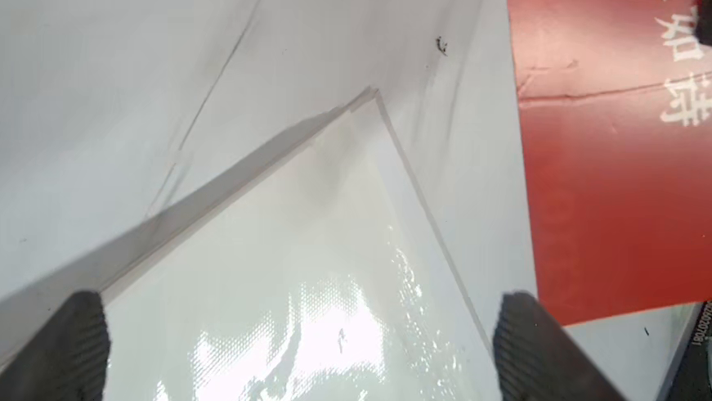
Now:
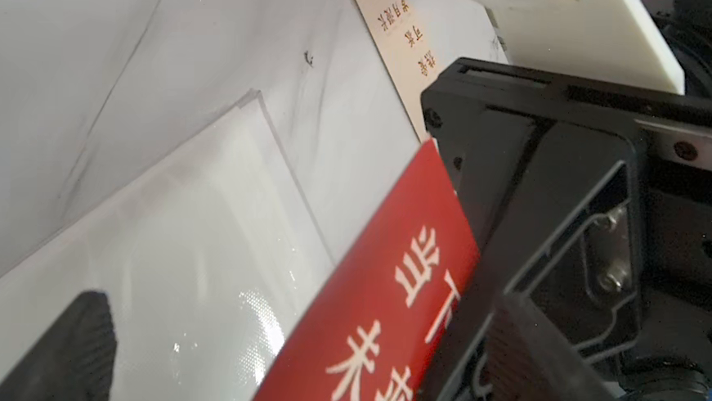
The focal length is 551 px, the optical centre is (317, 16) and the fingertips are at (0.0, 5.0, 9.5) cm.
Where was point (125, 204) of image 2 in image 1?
[217, 221]
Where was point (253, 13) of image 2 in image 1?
out of view
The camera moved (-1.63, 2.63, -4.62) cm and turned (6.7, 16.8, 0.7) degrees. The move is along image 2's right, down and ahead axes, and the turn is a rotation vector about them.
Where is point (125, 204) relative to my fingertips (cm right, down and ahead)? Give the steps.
Same point in image 1: (217, 221)
Lens distortion: small
With the camera's turn undone = (217, 221) rotated by (-6.7, -16.8, -0.7) degrees = (27, 328)
Disparity in y = 328 − 204 = 124 px
Pixels from centre = 328 − 16 = 312 px
Depth = (focal length × move down − pixels from centre × move ahead) / disparity = (551 × 2.63 − 312 × (-4.62)) / 124 = (1449.13 − (-1441.44)) / 124 = 2890.57 / 124 = 23.3 cm
Right of the camera ≈ -8.1 cm
Down from the camera ≈ 7.4 cm
From the fingertips = (right, down, depth) − fingertips = (-8.1, 7.4, 23.3) − (0.0, 5.0, 9.5) = (-8.1, 2.4, 13.8) cm
Between the fingers? no
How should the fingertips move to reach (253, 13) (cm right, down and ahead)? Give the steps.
Same point in image 1: out of view, so can't triangulate
Depth by eye ≈ 33.2 cm
Right of the camera = (x − centre x) × depth / focal length = (253 − 317) × 33.2 / 551 = -3.9 cm
Down from the camera = (y − centre y) × depth / focal length = (13 − 16) × 33.2 / 551 = -0.2 cm
From the fingertips = (right, down, depth) − fingertips = (-3.9, -0.2, 33.2) − (0.0, 5.0, 9.5) = (-3.9, -5.2, 23.7) cm
Between the fingers? no
